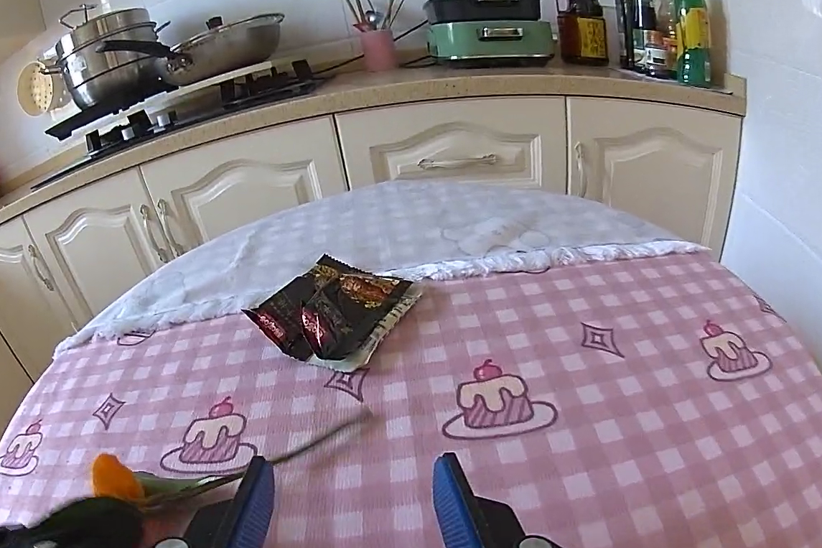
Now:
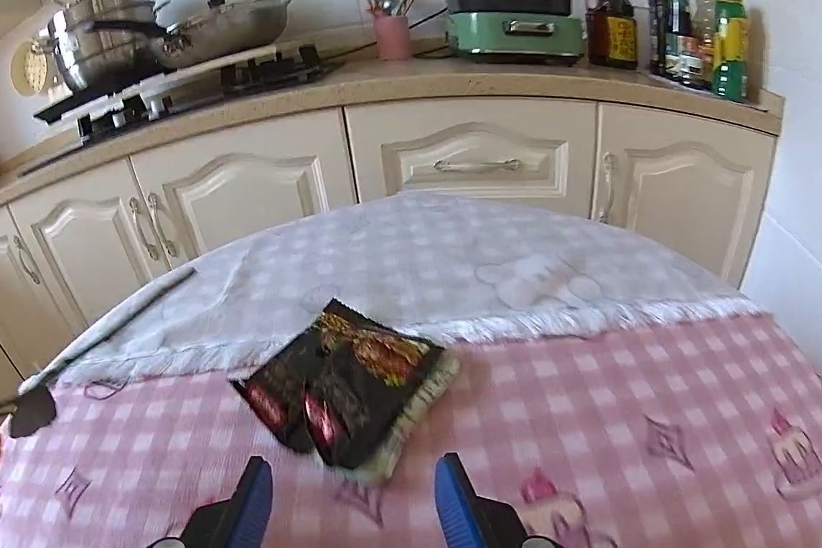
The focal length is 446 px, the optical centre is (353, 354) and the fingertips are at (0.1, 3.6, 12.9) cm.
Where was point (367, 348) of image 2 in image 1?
[351, 283]
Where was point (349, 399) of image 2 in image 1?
[336, 315]
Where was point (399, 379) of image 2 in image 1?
[376, 303]
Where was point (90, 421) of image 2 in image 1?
[124, 360]
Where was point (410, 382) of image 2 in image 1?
[384, 305]
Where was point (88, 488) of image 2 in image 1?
[123, 406]
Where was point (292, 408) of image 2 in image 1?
[292, 329]
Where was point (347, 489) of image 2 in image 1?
[336, 379]
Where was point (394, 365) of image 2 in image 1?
[372, 294]
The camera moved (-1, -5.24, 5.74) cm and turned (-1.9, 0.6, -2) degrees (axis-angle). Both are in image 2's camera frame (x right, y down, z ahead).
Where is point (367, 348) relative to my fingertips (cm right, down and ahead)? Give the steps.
Same point in image 1: (351, 283)
Lens distortion: small
With the camera's turn undone = (351, 283) rotated by (1.9, -0.6, 2) degrees = (349, 268)
Disparity in y = 268 - 348 = -80 px
Pixels from centre = 268 - 354 = -86 px
Depth = (focal length × move down - pixels from centre × move ahead) / disparity = (446 × (-5.24) - (-86) × 5.74) / (-80) = (-2337.04 - (-493.64)) / (-80) = -1843.4 / (-80) = 23.0 cm
Right of the camera = (x - centre x) × depth / focal length = (367 - 353) × 23.0 / 446 = 0.7 cm
Down from the camera = (y - centre y) × depth / focal length = (348 - 354) × 23.0 / 446 = -0.3 cm
From the fingertips = (right, down, depth) - fingertips = (0.7, -0.3, 23.0) - (0.1, 3.6, 12.9) = (0.6, -3.9, 10.1) cm
Is that point where the fingertips would close? no
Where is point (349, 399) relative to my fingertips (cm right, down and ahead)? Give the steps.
Same point in image 1: (336, 315)
Lens distortion: small
With the camera's turn undone = (336, 315) rotated by (1.9, -0.6, 2) degrees = (333, 299)
Disparity in y = 299 - 399 = -100 px
Pixels from centre = 299 - 354 = -55 px
Depth = (focal length × move down - pixels from centre × move ahead) / disparity = (446 × (-5.24) - (-55) × 5.74) / (-100) = (-2337.04 - (-315.7)) / (-100) = -2021.34 / (-100) = 20.2 cm
Right of the camera = (x - centre x) × depth / focal length = (349 - 353) × 20.2 / 446 = -0.2 cm
Down from the camera = (y - centre y) × depth / focal length = (399 - 354) × 20.2 / 446 = 2.0 cm
From the fingertips = (right, down, depth) - fingertips = (-0.2, 2.0, 20.2) - (0.1, 3.6, 12.9) = (-0.3, -1.6, 7.3) cm
Is that point where the fingertips would close? no
